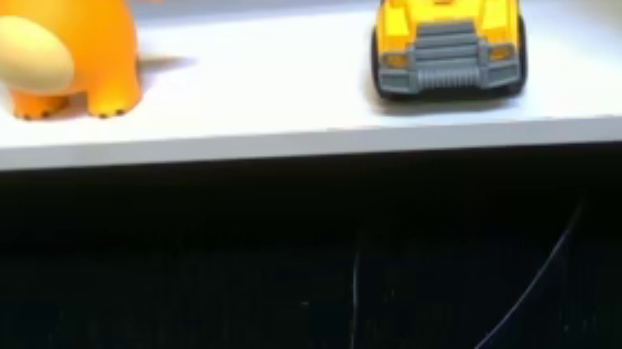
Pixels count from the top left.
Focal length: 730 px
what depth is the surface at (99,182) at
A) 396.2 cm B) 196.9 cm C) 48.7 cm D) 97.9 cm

C) 48.7 cm

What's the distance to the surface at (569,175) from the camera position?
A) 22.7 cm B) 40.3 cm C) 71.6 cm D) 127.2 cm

B) 40.3 cm

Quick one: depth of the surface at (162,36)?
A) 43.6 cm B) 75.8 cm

A) 43.6 cm

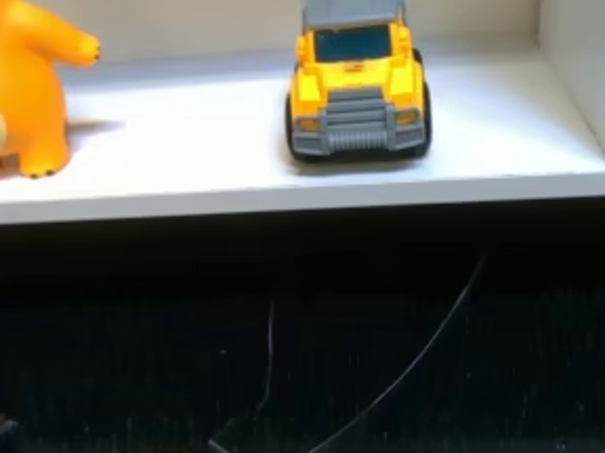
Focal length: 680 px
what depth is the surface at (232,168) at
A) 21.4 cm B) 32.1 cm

B) 32.1 cm

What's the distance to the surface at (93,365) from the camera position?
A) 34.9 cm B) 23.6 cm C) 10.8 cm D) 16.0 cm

A) 34.9 cm

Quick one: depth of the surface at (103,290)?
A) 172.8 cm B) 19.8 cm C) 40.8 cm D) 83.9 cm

C) 40.8 cm

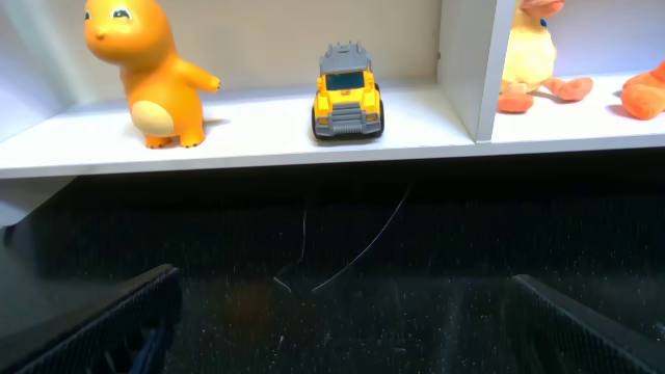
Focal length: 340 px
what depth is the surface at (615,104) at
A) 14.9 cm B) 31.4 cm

B) 31.4 cm

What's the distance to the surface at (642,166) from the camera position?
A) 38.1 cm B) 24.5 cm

A) 38.1 cm

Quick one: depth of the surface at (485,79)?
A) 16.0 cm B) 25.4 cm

B) 25.4 cm

